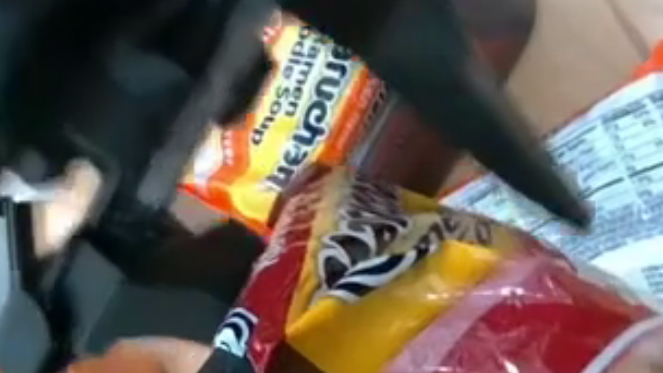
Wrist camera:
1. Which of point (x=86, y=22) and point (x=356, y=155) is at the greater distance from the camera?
Point (x=356, y=155).
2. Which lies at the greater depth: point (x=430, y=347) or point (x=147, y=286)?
Point (x=147, y=286).
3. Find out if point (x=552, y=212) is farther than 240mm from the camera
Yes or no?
No.
